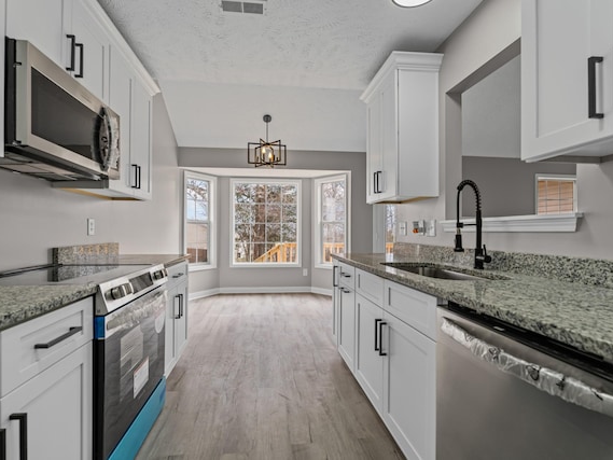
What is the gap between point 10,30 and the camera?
1279mm

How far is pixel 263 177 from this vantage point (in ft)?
19.9

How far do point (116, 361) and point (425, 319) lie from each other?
1296mm

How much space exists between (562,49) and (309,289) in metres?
5.38

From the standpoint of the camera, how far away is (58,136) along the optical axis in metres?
1.51

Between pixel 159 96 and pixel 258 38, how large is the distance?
8.63 ft

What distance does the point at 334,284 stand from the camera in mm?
3174

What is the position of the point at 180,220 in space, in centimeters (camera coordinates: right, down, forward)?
(-201, -15, 542)

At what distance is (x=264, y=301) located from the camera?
5.46 m

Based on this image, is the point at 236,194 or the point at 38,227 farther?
the point at 236,194

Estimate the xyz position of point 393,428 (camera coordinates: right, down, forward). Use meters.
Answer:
(0.43, 0.99, 1.73)

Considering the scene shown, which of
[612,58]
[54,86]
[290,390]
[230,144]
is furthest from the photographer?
[230,144]

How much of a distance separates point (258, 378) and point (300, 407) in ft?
1.75

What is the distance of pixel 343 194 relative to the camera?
19.5 ft

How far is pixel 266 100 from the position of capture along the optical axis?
4.75 metres

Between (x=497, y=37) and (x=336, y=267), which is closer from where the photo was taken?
(x=497, y=37)

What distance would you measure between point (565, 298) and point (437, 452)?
72cm

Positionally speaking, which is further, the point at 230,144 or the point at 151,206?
the point at 230,144

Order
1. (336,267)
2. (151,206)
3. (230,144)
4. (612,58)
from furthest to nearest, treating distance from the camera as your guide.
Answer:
(230,144)
(151,206)
(336,267)
(612,58)

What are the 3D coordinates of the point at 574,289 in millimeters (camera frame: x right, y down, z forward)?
(970, 215, 1273)

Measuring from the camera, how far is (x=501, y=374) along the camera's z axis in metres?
0.96

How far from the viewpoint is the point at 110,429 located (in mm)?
1374

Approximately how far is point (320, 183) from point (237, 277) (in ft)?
7.32
